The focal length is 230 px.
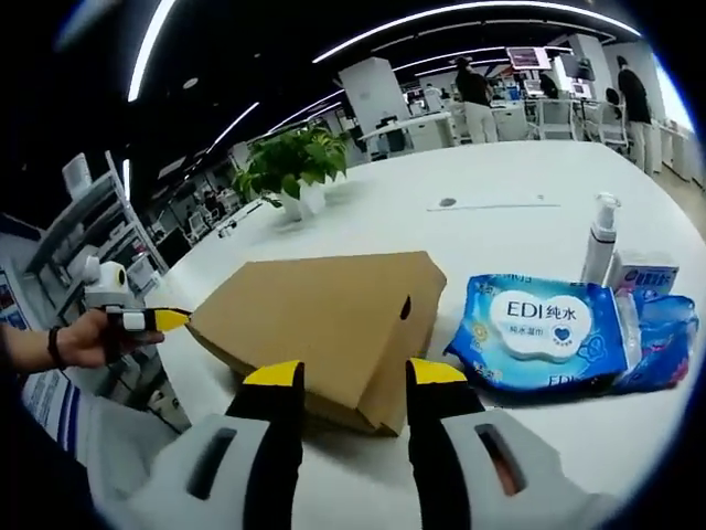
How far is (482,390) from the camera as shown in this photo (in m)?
0.16

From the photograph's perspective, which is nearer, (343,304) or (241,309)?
(343,304)

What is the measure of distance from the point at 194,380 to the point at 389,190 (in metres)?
0.68

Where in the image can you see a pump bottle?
[599,243]

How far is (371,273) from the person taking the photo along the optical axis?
0.20m

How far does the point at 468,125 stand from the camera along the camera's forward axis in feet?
6.88

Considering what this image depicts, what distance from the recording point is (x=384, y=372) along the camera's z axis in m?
0.13

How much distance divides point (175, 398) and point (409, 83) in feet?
22.73

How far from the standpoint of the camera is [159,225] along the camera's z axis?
4221 mm

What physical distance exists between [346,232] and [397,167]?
0.49m

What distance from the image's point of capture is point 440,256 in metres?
0.34

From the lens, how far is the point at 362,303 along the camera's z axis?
0.572ft

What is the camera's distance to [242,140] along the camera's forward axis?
5.28m

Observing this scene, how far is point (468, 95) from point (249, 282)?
107.06 inches

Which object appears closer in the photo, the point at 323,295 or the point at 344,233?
the point at 323,295

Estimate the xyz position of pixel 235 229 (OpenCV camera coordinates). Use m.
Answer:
(-0.645, -0.172, 1.141)

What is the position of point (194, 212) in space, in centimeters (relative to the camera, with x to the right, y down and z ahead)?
(-388.3, -117.5, 461.4)

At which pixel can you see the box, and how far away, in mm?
(319, 315), 181 mm

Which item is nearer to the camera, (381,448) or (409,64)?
(381,448)
